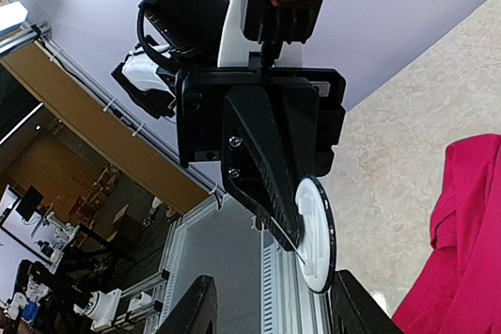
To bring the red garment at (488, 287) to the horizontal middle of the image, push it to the left.
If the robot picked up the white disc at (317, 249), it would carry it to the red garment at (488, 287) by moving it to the right in the frame.
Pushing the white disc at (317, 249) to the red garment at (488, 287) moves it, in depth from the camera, farther
